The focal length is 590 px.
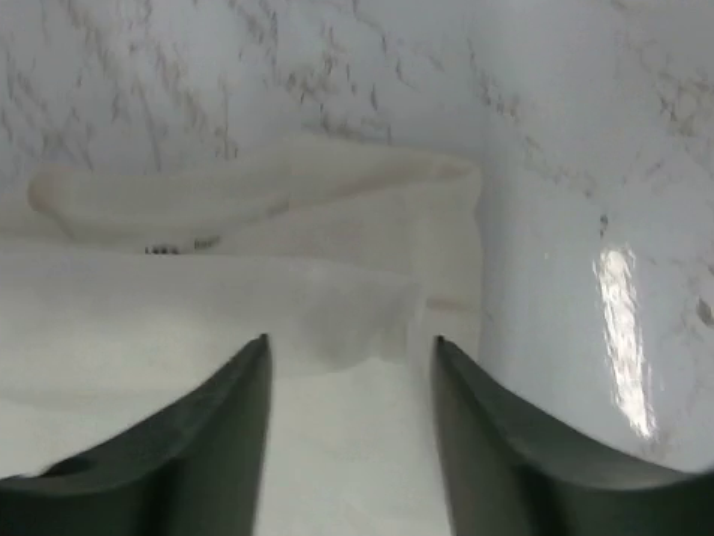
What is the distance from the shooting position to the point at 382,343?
26.2cm

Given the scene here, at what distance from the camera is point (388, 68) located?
0.258 metres

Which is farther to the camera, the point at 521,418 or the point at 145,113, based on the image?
the point at 145,113

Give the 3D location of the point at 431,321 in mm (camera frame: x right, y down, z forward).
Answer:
(34, 24, 267)

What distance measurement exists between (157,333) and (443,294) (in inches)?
5.25

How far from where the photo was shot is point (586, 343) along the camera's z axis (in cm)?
25.6

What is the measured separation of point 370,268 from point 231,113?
102 millimetres

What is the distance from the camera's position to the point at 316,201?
10.94 inches

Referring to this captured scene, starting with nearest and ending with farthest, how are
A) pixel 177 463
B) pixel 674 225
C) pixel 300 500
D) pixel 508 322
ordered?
pixel 177 463 < pixel 674 225 < pixel 508 322 < pixel 300 500

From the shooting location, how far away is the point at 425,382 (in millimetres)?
264

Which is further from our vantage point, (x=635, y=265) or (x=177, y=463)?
(x=635, y=265)

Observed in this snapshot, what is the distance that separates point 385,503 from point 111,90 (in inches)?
9.73

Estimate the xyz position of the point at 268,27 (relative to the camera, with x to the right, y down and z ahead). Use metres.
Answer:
(-0.041, -0.111, 0.270)

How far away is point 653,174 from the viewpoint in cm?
23.6

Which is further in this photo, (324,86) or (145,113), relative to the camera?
(145,113)

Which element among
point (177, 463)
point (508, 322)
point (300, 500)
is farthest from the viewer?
point (300, 500)

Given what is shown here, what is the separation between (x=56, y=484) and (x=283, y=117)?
232 millimetres

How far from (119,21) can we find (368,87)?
13.4cm

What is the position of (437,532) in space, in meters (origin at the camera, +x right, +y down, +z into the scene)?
(0.039, 0.126, 0.276)

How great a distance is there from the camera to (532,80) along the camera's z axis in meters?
0.242

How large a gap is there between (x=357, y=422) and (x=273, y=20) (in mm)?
190

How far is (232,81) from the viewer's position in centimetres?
28.0

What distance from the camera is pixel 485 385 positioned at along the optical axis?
11.1cm
